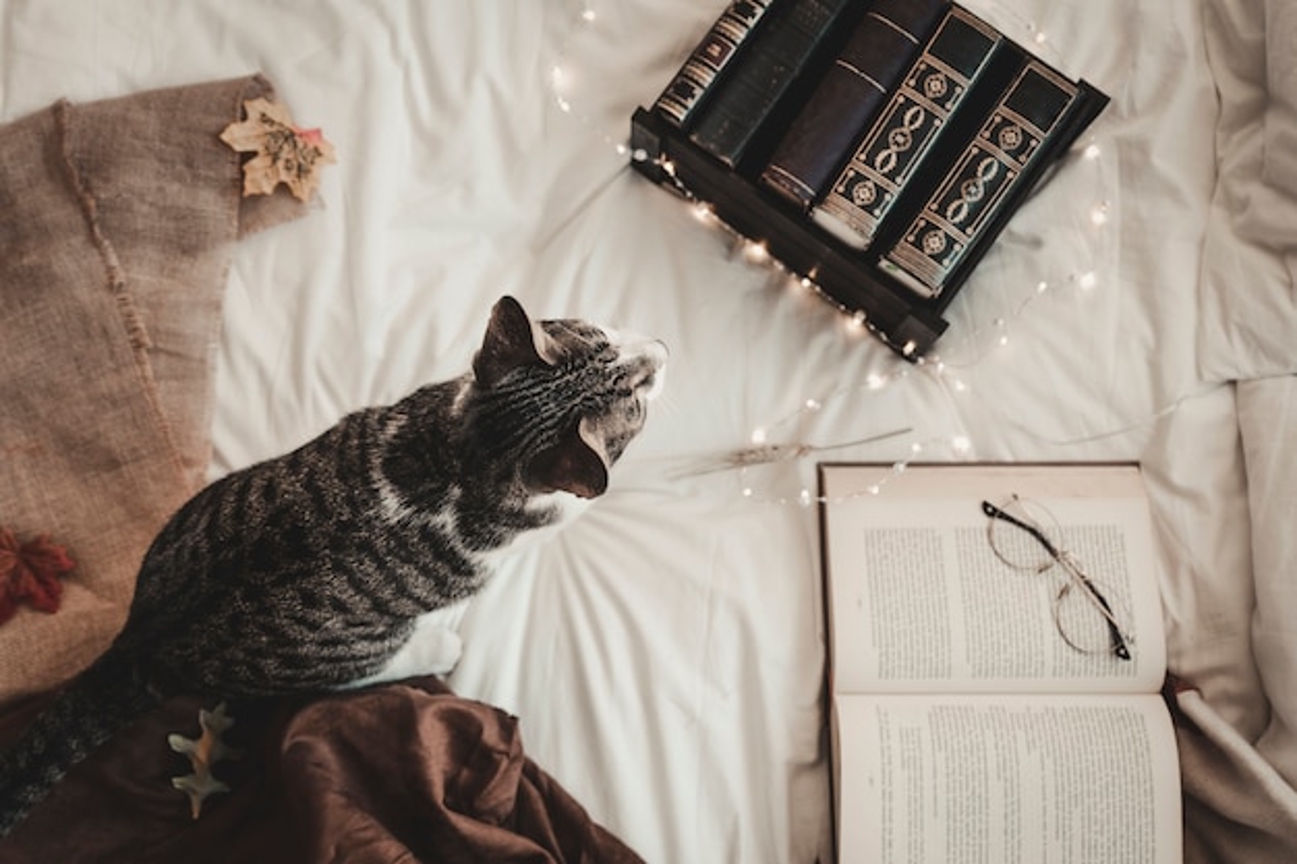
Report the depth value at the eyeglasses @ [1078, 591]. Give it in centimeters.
92.4 cm.
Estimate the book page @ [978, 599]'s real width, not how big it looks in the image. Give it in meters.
Roughly 0.143 m.
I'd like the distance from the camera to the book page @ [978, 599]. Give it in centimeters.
Close to 92.8 cm.
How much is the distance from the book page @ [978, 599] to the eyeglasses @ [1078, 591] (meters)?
Around 0.063 m.
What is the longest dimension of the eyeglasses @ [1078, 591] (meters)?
About 0.134 m, I think.
